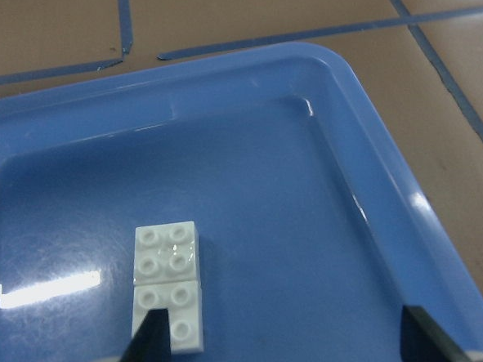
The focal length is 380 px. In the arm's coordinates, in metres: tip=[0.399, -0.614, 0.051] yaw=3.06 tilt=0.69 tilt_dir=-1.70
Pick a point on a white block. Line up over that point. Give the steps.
White block: at (167, 248)
Where the gripper would land: (275, 338)
Gap right in the image ≈ -0.058 m
Gap up in the image ≈ 0.043 m
Image right, in the arm's axes = (cos(yaw), sin(yaw)) = (cos(3.06), sin(3.06)) = (-0.997, 0.082)
Image up, in the arm's axes = (-sin(yaw), cos(yaw)) = (-0.082, -0.997)
Move = gap right × image right + gap up × image up = -0.058 × (-0.997, 0.082) + 0.043 × (-0.082, -0.997) = (0.054, -0.048) m
Target = tip + move = (0.399, -0.614) + (0.054, -0.048) = (0.453, -0.662) m
Distance to move = √(0.054² + (-0.048)²) = 0.072 m
Lined up before the move (within 0.02 m)? 0.072 ≥ 0.02, so no
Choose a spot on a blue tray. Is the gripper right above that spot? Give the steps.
Blue tray: at (263, 145)
Where the gripper would land: (275, 338)
Gap right in the image ≈ -0.003 m
Gap up in the image ≈ 0.123 m
Image right, in the arm's axes = (cos(yaw), sin(yaw)) = (cos(3.06), sin(3.06)) = (-0.997, 0.082)
Image up, in the arm's axes = (-sin(yaw), cos(yaw)) = (-0.082, -0.997)
Move = gap right × image right + gap up × image up = -0.003 × (-0.997, 0.082) + 0.123 × (-0.082, -0.997) = (-0.007, -0.123) m
Target = tip + move = (0.399, -0.614) + (-0.007, -0.123) = (0.392, -0.737) m
Distance to move = √((-0.007)² + (-0.123)²) = 0.123 m
Lined up (within 0.02 m)? 0.123 ≥ 0.02, so no
